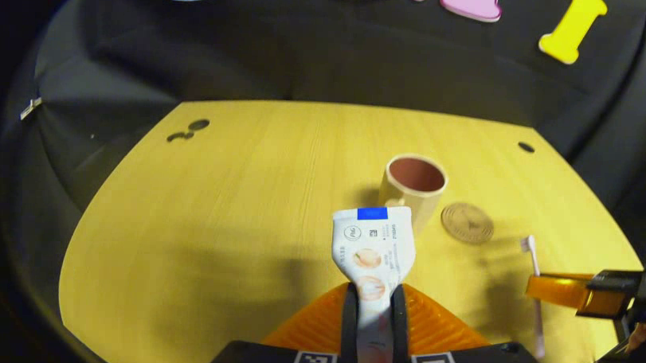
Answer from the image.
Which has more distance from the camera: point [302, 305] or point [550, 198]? point [550, 198]
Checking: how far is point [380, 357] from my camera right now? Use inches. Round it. 4
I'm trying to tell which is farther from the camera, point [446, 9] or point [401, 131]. point [401, 131]
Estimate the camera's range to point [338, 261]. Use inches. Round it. 5
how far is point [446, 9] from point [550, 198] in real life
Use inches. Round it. 20
